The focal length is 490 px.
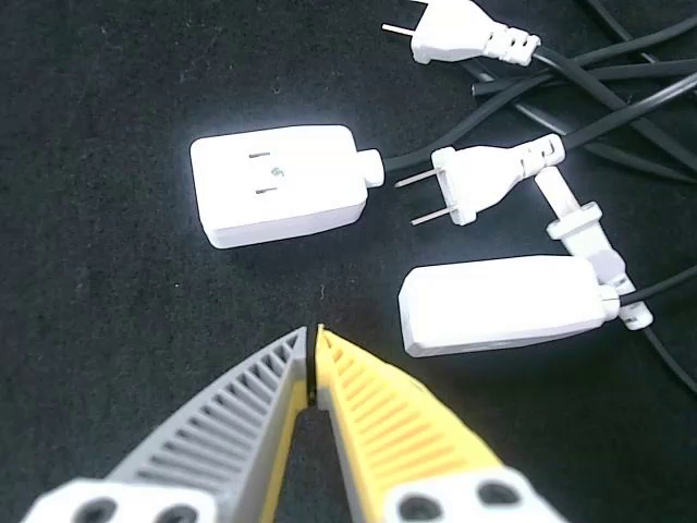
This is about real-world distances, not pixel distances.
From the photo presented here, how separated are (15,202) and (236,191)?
0.273 ft

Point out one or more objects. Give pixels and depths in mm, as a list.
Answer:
- white plastic two-prong plugs [479, 185]: 149 mm

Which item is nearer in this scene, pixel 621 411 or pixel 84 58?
pixel 621 411

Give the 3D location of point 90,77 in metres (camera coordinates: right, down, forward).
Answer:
(-0.088, -0.063, 0.179)

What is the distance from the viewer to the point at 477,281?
13.4cm

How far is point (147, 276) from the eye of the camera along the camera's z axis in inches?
6.26

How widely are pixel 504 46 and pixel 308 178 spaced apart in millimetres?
78

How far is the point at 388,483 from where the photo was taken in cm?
8.0

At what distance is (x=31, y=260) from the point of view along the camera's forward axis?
6.37 inches

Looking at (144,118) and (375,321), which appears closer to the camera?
(375,321)

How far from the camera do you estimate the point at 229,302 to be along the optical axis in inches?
6.13

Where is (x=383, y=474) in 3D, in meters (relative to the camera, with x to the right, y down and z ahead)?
(0.008, 0.036, 0.082)

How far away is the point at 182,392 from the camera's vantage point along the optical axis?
0.490 ft

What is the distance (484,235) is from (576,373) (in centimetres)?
4.9

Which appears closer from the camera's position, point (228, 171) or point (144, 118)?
point (228, 171)

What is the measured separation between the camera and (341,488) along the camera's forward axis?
0.140 metres

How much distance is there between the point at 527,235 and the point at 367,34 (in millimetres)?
91

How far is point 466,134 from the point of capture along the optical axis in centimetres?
16.7
